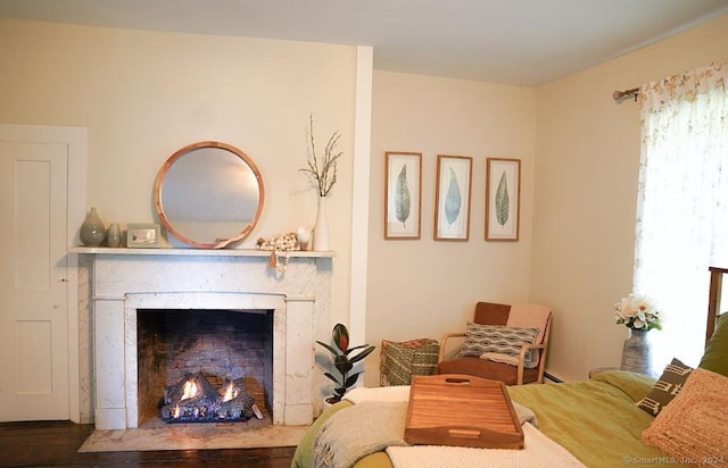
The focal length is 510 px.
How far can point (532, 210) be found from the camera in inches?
186

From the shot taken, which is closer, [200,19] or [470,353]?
[200,19]

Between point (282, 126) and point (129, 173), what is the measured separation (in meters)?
1.09

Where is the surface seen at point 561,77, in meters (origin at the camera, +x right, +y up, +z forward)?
(1.67, 1.33, 4.29)

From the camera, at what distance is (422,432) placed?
5.58 feet

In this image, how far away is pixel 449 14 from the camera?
9.89ft

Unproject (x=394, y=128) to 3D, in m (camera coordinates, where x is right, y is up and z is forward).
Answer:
(0.26, 0.91, 4.40)

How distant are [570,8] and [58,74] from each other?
3.26 meters

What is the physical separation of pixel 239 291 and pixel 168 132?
1.20 metres

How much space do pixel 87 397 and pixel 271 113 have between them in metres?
2.34

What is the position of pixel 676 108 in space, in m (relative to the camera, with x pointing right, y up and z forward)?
(1.93, 0.78, 3.14)

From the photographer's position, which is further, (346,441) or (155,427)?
(155,427)

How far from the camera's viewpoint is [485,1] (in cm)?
282

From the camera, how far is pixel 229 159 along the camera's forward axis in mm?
3504

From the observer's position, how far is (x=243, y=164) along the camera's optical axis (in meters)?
3.51

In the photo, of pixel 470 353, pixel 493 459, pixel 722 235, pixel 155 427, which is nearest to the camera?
pixel 493 459

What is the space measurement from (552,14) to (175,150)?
8.40 feet

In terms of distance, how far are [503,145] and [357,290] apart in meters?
2.03

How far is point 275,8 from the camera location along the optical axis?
2.99 metres

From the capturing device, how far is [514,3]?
112 inches

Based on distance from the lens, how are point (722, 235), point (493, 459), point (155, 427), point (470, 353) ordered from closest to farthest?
point (493, 459) → point (722, 235) → point (155, 427) → point (470, 353)

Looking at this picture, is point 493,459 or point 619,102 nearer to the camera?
point 493,459

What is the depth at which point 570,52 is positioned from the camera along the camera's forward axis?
12.0 feet
